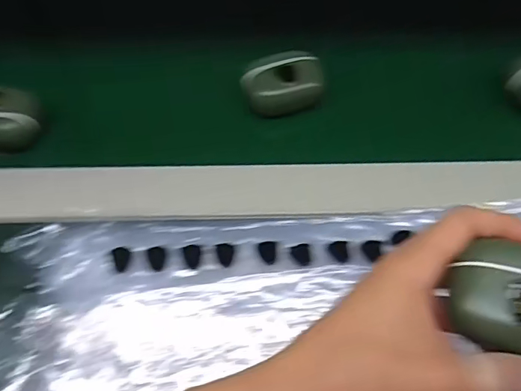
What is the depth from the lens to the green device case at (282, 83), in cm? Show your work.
Edge pixels: (239, 83), (325, 83)
Actual size across the view ≈ 6.5 cm
Size in pixels = 325 − 239 = 86 px
Focal length ≈ 470 px
Depth = focal length × actual size ÷ size in pixels = 470 × 6.5 ÷ 86 = 35.5 cm
